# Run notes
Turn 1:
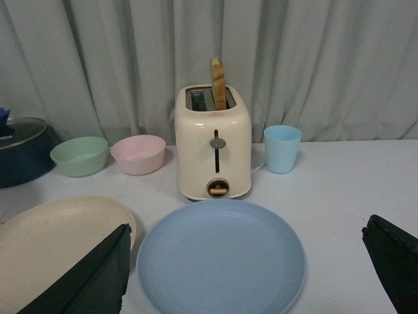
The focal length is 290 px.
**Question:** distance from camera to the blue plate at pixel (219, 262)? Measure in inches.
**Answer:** Relative to the camera, the blue plate at pixel (219, 262) sits at a depth of 15.7 in.

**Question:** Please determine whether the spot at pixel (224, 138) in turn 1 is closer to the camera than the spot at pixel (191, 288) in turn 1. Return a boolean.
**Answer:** false

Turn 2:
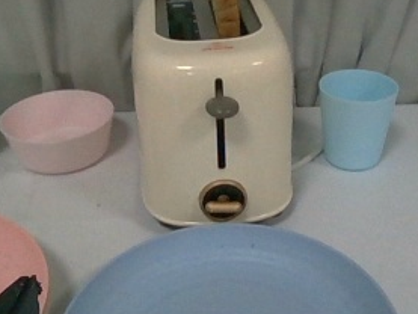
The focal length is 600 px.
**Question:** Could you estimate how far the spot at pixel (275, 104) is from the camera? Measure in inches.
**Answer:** From the lens, the spot at pixel (275, 104) is about 18.8 in away.

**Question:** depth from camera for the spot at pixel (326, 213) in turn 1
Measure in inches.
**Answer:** The picture puts the spot at pixel (326, 213) in turn 1 at a depth of 19.2 in.

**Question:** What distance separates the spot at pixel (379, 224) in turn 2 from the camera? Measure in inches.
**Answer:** The spot at pixel (379, 224) in turn 2 has a depth from the camera of 20.9 in.

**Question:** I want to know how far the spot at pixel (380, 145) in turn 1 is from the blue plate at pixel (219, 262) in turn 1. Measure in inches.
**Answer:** The estimated distance from the blue plate at pixel (219, 262) in turn 1 to the spot at pixel (380, 145) in turn 1 is 20.6 in.

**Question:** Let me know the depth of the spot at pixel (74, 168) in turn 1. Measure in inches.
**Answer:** The spot at pixel (74, 168) in turn 1 is at a depth of 23.3 in.

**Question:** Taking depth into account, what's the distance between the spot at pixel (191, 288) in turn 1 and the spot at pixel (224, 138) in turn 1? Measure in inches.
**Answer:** As the crow flies, the spot at pixel (191, 288) in turn 1 to the spot at pixel (224, 138) in turn 1 is 8.9 in.

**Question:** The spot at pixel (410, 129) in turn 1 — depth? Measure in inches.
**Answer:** The picture puts the spot at pixel (410, 129) in turn 1 at a depth of 27.2 in.

